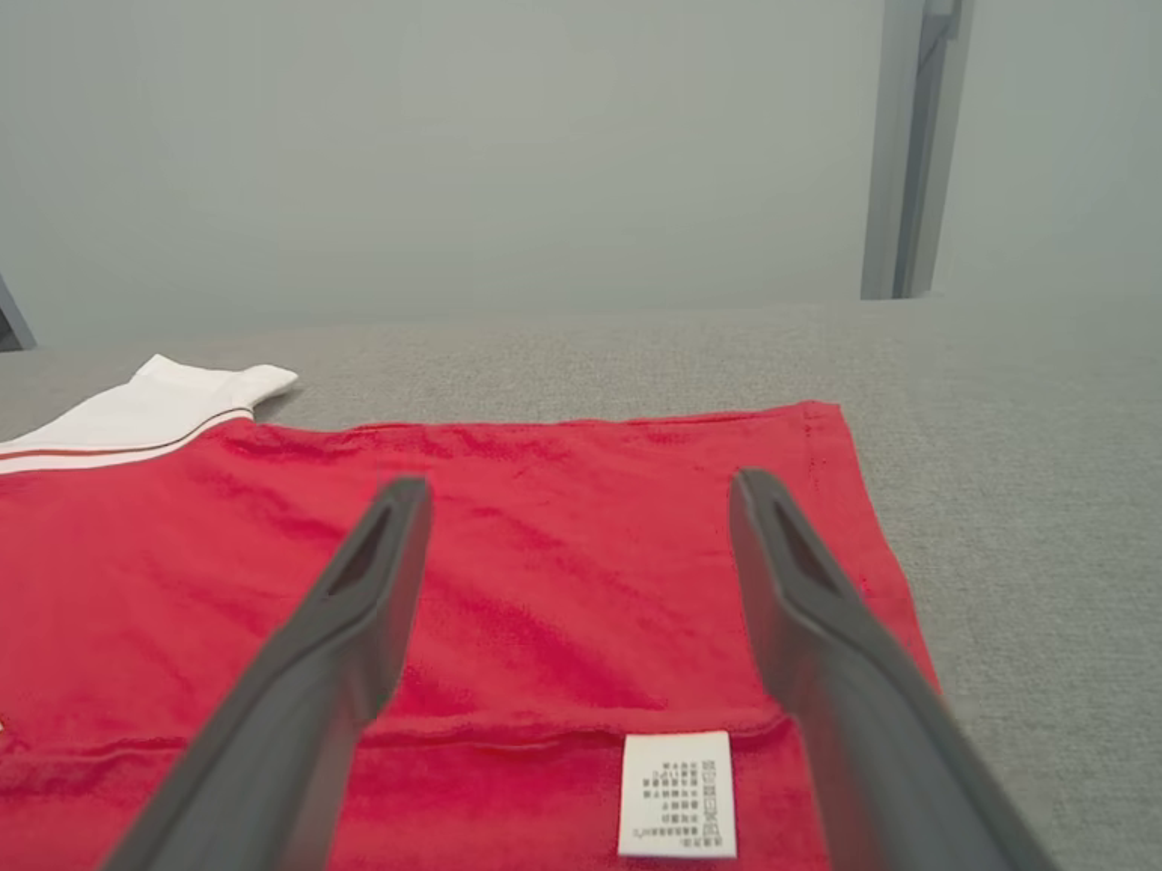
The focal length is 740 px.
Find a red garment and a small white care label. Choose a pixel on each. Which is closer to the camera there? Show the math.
Red garment: pixel (570, 580), depth ≈ 24.5 cm
Small white care label: pixel (675, 793), depth ≈ 17.5 cm
Comparison: 17.5 < 24.5
Answer: small white care label
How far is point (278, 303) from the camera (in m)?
0.812
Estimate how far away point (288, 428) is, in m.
0.340
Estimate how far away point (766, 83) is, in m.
0.635
